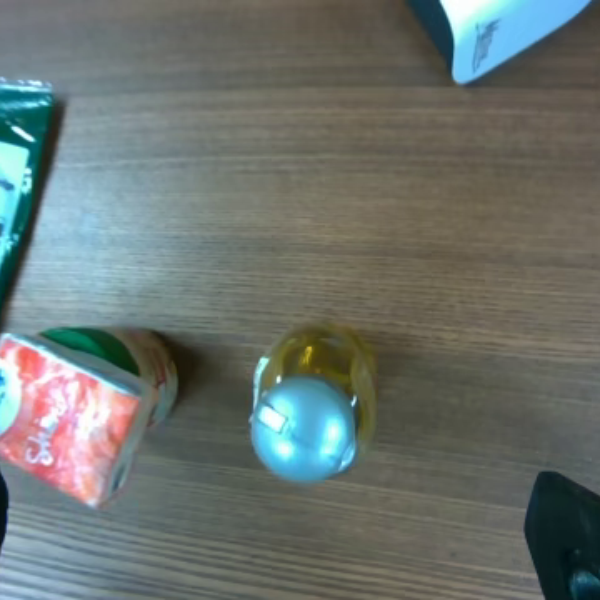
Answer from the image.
### If this photo were flipped top to bottom, which half would the orange pack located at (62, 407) appear in, right or left?
[1] right [2] left
[2] left

### If I flick the orange pack sideways toward whichever left-or-right border of the image is closest, does it go right or left?
[1] right [2] left
[2] left

